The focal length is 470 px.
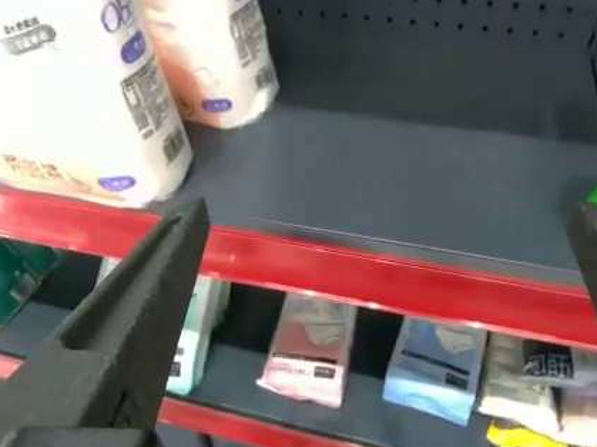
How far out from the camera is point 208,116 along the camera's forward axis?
1.293ft

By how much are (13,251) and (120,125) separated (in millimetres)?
610

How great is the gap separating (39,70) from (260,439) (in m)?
0.571

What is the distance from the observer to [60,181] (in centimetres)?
33.8

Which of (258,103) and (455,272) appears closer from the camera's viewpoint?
(455,272)

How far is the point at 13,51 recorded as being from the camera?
0.249m

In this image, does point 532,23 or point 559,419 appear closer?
point 532,23

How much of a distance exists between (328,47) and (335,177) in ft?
0.630

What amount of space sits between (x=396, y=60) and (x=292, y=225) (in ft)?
0.769

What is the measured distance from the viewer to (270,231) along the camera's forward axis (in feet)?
1.049

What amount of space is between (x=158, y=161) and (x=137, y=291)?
24.2 cm

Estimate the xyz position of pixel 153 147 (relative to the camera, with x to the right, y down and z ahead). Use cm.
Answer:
(-9.4, -5.0, 31.7)

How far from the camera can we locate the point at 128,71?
27.9 centimetres

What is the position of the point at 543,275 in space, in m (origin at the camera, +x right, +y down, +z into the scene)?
(0.153, 0.032, 0.273)

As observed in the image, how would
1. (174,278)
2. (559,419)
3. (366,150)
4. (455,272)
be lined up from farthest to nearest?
(559,419)
(366,150)
(455,272)
(174,278)

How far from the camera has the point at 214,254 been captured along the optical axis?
335mm

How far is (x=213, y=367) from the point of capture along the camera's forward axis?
2.380 feet

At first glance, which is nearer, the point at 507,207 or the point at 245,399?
the point at 507,207

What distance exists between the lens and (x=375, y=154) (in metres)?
0.362

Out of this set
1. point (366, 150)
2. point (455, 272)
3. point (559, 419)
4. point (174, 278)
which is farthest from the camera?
point (559, 419)

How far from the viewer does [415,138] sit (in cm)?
37.0

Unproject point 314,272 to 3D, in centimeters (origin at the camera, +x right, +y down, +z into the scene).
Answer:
(1.2, 3.4, 31.8)

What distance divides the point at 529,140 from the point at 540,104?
0.180 feet
